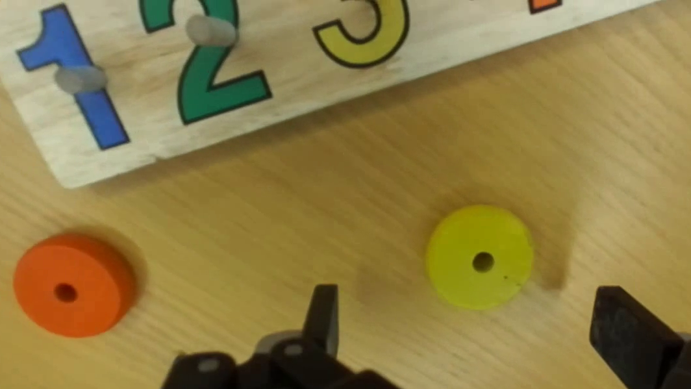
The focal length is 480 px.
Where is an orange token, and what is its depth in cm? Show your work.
Position in the image: (75, 286)
Endpoints: (30, 248), (118, 321)
Apparent size = √((118 − 30)² + (321 − 248)²) = 114 px
True size ≈ 3.7 cm
Distance from the camera = focal length × true size ÷ apparent size = 480 × 3.7 ÷ 114 = 15.6 cm
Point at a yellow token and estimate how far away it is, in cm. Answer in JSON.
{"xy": [479, 256], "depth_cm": 16.4}
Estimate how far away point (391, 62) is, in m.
0.138
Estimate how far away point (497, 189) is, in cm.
16.3
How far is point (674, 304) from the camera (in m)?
0.179
